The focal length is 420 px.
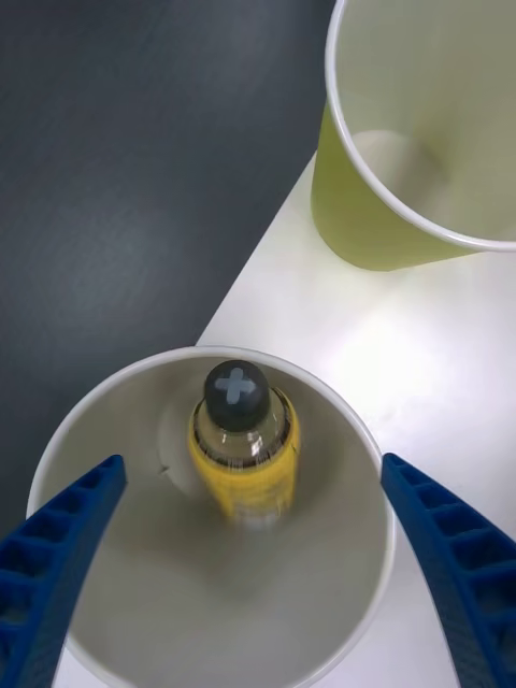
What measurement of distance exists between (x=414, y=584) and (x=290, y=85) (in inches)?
22.55

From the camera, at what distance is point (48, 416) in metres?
0.471

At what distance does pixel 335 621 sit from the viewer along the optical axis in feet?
0.830

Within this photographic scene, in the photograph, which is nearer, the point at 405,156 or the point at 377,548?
the point at 377,548

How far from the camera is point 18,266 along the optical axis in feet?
1.540

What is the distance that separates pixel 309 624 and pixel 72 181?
1.576 feet

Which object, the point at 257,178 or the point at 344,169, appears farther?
the point at 257,178

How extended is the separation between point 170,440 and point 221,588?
0.164m

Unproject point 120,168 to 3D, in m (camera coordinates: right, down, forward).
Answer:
(-0.152, -0.200, 0.471)

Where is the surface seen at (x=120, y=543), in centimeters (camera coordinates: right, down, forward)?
(-10.2, 14.8, 31.6)

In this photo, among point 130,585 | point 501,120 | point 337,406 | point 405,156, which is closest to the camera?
point 337,406

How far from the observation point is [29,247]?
0.470 m

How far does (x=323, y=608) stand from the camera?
0.270 meters

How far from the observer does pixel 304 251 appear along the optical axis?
46.4 centimetres

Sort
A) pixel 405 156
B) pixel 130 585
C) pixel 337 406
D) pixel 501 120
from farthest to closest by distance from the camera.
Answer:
pixel 405 156 → pixel 501 120 → pixel 130 585 → pixel 337 406

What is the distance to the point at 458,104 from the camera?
1.249 feet

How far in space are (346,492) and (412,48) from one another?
1.165 ft

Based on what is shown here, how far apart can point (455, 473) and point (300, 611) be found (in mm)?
270

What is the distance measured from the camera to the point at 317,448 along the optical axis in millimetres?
382

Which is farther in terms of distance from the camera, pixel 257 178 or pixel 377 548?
pixel 257 178

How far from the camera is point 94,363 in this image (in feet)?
1.544

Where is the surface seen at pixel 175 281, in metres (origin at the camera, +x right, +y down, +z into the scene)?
(-0.089, -0.072, 0.469)
